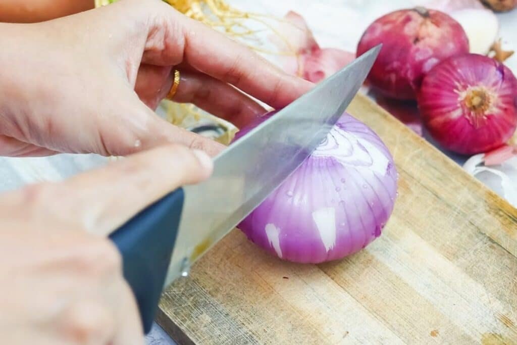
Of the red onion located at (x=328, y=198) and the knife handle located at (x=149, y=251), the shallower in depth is the knife handle.
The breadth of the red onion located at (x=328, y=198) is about 8.6 cm.
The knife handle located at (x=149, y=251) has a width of 2.6 cm.
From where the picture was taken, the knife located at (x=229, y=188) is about 39.8 cm away.
